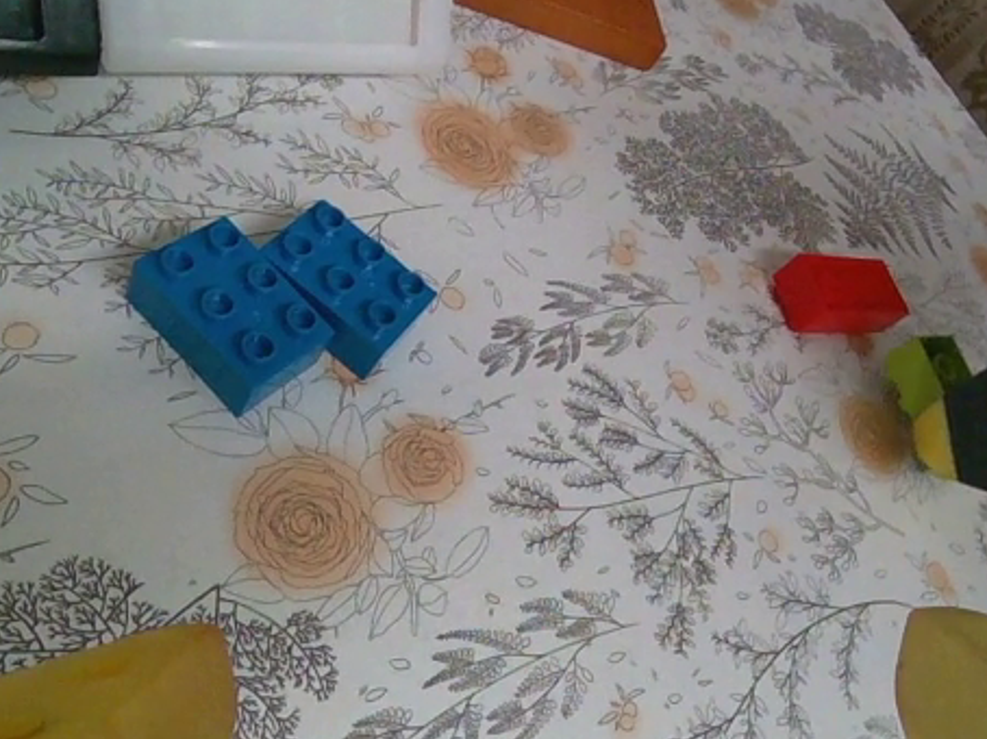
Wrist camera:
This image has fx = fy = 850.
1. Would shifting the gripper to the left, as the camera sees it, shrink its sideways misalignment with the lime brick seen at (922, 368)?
no
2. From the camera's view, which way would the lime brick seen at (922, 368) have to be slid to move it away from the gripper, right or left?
right
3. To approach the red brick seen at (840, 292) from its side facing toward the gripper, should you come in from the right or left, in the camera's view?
left
